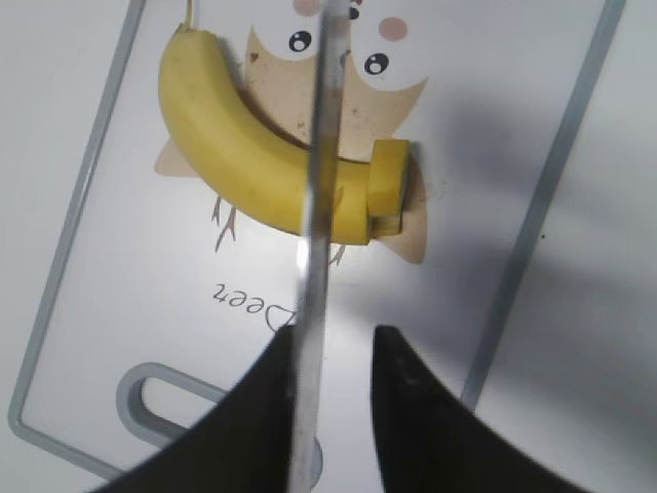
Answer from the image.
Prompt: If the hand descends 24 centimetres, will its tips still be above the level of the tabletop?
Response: no

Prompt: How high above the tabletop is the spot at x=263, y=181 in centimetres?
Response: 3.3

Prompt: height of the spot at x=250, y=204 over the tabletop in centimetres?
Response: 2.8

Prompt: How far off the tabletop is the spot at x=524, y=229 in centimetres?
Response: 0.0

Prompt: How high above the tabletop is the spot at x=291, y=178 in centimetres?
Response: 3.4

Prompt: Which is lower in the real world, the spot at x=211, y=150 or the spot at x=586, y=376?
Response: spot at x=586, y=376

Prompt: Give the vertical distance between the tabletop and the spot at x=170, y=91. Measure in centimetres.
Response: 3.2

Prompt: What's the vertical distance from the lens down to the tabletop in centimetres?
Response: 23.9

